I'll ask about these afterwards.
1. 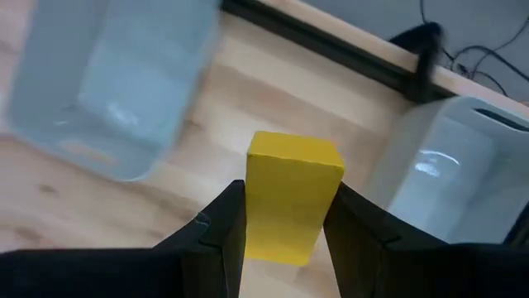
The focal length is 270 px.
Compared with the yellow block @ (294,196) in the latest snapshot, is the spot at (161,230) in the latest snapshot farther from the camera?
Yes
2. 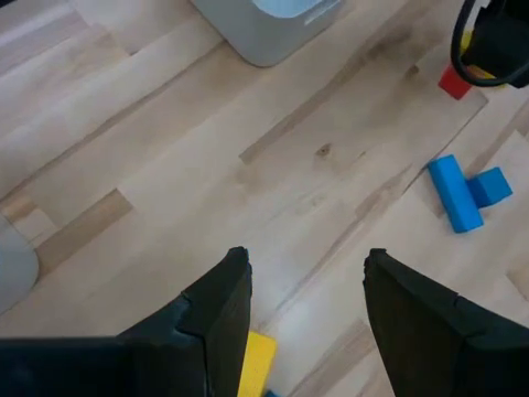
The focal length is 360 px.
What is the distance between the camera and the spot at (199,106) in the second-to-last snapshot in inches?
12.2 inches
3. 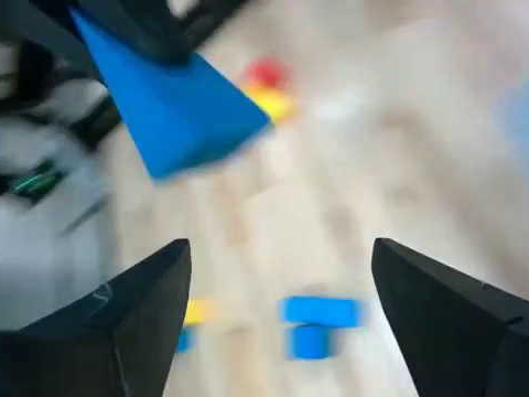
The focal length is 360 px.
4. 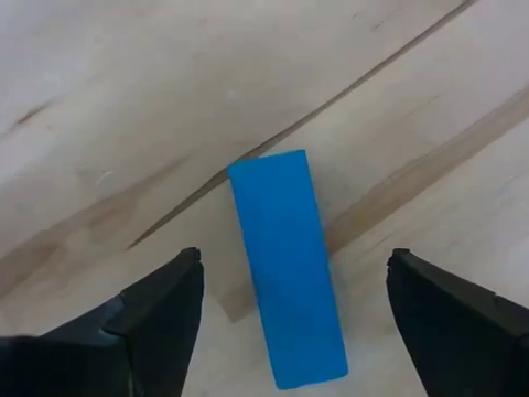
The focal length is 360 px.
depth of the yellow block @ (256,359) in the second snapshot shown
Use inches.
10.7 inches
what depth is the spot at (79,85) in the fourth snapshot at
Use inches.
4.7 inches
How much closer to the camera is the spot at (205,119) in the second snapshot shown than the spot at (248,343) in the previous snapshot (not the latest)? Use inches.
2.8 inches
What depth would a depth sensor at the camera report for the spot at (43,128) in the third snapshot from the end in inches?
11.6 inches
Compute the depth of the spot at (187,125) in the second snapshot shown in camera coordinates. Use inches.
12.6 inches
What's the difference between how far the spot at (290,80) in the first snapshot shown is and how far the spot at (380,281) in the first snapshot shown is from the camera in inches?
9.5 inches
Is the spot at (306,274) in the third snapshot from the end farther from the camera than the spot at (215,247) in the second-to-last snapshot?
No
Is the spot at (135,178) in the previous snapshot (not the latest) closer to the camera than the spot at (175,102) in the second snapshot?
No
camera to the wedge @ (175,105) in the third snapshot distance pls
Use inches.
4.0 inches
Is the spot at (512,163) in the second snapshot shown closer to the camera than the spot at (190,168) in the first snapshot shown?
No
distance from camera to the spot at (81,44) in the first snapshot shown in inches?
11.0 inches
